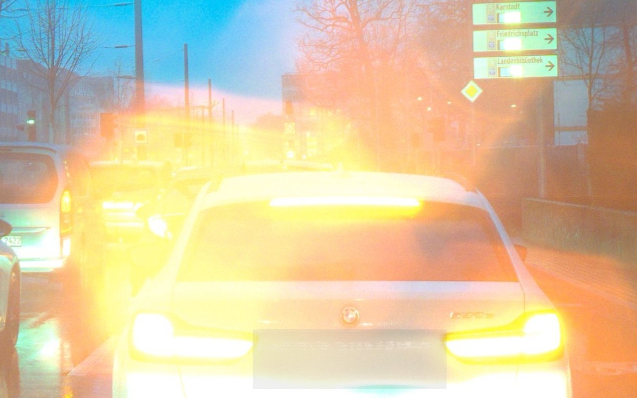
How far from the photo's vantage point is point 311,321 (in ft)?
20.1

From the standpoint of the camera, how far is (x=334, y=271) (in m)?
6.19

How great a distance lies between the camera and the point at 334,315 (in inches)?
242

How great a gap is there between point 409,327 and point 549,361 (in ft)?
1.74

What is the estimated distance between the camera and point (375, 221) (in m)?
6.17

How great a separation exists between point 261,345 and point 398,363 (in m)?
0.49

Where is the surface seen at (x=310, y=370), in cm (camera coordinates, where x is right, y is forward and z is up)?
(-3, 615, -61)

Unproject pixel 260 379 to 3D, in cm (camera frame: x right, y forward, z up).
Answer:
(-21, 614, -65)

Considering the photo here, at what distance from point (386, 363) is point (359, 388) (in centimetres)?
14

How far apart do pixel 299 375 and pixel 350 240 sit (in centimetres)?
52

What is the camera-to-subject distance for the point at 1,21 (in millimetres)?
34242

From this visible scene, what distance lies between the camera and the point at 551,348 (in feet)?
20.2

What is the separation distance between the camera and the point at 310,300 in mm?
6167

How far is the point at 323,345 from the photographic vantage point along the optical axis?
6.12 m

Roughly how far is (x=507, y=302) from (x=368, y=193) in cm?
67

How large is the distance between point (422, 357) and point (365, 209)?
0.60 meters

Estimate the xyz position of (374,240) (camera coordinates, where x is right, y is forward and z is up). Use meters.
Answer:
(0.20, 6.17, -0.15)

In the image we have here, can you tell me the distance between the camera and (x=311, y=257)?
6169 mm
